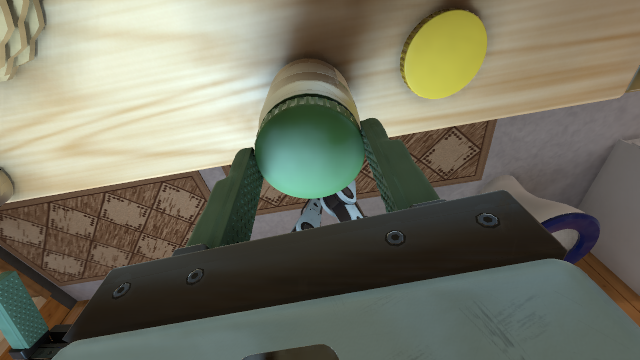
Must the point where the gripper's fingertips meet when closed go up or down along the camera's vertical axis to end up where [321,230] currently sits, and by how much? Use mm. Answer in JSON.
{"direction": "down", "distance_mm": 32}

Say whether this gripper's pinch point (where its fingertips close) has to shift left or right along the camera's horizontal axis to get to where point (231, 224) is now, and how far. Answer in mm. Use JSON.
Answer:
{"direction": "left", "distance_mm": 29}

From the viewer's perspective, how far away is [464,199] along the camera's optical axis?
64mm

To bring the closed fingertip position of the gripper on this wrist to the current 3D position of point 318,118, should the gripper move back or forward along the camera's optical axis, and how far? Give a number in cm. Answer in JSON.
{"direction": "back", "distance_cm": 2.0}

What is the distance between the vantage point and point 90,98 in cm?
21.0

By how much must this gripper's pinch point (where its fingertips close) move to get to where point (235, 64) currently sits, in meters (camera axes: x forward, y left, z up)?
(0.049, 0.060, 0.072)

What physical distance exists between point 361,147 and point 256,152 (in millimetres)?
59

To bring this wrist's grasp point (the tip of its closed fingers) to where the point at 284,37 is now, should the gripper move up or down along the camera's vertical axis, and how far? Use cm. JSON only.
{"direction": "up", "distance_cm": 8.8}

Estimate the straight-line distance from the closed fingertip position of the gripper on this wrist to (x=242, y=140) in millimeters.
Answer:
112

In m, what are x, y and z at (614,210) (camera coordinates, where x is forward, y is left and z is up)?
(1.410, -1.630, -0.169)

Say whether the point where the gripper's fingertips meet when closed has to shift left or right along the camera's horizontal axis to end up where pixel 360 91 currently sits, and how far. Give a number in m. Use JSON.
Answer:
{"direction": "right", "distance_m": 0.041}

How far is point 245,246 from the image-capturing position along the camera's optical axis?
6.8 centimetres

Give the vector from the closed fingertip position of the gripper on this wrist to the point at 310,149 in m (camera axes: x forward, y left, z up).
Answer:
(-0.009, -0.001, -0.002)

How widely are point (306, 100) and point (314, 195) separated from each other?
60mm

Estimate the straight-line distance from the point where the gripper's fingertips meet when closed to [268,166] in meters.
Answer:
0.026

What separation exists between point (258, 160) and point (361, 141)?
2.32 inches

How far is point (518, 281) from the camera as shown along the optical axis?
1.77 inches

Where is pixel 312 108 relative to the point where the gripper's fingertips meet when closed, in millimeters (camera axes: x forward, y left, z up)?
(-24, -2, 17)

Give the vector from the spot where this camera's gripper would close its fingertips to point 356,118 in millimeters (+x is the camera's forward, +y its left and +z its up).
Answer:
(9, -29, 20)

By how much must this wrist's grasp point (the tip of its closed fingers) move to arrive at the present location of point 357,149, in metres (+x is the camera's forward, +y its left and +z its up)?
(-0.008, -0.027, -0.002)
